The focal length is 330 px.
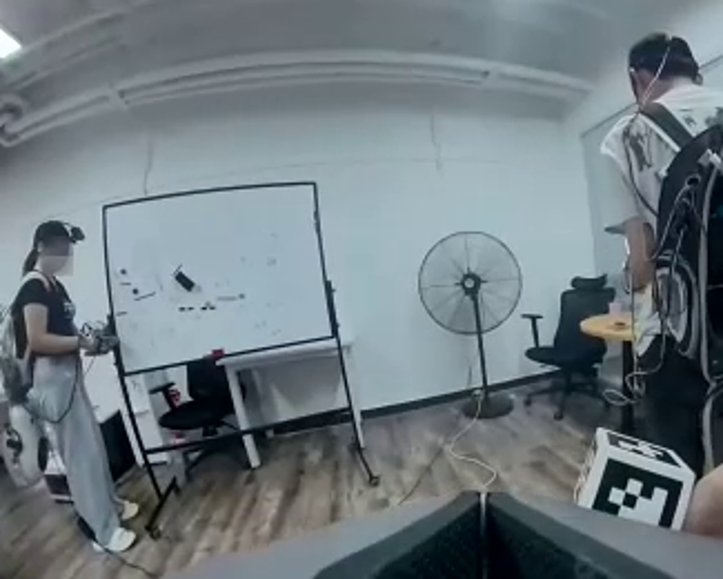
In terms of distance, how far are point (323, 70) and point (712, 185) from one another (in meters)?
2.66

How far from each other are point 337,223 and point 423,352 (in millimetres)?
1266

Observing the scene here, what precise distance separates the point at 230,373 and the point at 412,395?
56.03 inches

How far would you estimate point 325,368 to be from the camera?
2706mm

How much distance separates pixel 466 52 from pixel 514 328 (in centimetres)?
259.4

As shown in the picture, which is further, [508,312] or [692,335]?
[508,312]

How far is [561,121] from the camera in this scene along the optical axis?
9.255 ft

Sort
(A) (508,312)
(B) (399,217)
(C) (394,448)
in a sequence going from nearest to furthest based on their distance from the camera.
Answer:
(C) (394,448) < (A) (508,312) < (B) (399,217)

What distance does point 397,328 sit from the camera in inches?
108.30

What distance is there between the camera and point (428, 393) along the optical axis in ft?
8.99

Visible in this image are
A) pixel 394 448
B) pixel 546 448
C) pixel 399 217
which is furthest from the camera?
pixel 399 217

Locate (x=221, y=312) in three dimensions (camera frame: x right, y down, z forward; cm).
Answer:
(-73.8, 11.1, 182.6)

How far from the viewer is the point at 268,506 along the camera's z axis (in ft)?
5.54

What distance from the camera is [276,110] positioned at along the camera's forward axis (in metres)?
2.86

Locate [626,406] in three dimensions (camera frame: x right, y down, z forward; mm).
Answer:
(1573, 709, 1528)

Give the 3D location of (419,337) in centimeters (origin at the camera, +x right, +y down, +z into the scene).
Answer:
(46.4, 39.3, 274.6)

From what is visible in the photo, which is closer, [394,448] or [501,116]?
[394,448]

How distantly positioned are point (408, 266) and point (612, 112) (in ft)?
7.22

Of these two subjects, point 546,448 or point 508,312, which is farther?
point 508,312

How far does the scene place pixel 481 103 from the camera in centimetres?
287.4

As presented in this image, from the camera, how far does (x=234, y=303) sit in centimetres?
182.8

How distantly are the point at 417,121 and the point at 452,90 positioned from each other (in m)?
0.51

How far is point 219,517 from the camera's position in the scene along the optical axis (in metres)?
1.64
